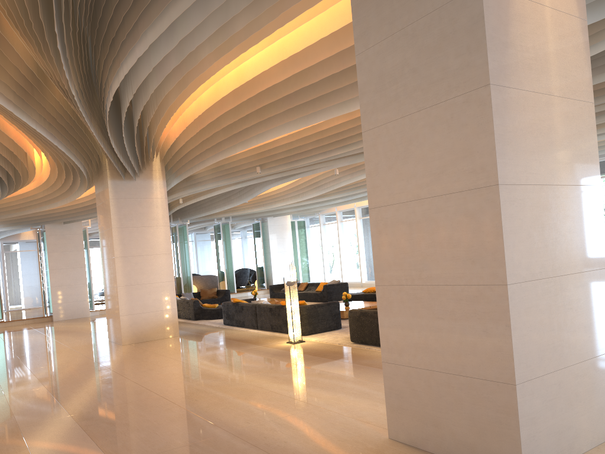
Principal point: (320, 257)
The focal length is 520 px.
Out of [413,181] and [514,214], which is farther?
[413,181]

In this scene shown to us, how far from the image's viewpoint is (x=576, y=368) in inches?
144

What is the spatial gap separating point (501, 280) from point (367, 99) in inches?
72.2

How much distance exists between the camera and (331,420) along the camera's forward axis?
4859 millimetres

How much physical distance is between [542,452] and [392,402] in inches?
47.2

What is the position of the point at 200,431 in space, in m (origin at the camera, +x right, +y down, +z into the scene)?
(-1.11, 1.62, 4.86)

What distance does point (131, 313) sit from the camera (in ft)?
36.9

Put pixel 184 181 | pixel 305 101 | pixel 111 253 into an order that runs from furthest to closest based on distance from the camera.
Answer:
pixel 184 181, pixel 111 253, pixel 305 101

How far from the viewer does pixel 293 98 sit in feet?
24.3

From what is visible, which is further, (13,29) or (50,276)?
(50,276)

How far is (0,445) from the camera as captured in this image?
4.98 metres

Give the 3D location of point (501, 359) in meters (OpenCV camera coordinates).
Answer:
(1.15, 0.65, 3.33)

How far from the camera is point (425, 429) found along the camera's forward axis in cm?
392

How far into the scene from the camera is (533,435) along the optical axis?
10.9ft

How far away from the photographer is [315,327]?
10197 millimetres

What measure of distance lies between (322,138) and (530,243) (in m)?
7.23

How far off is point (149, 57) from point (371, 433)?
4.30 metres

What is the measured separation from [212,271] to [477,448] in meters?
28.2

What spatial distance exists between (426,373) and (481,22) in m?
2.42

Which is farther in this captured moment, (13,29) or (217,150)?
(217,150)

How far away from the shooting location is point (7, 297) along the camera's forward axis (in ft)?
80.8

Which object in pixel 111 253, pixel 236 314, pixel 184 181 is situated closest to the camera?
pixel 111 253

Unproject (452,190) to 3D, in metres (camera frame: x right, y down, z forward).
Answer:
(0.89, -0.45, 3.55)
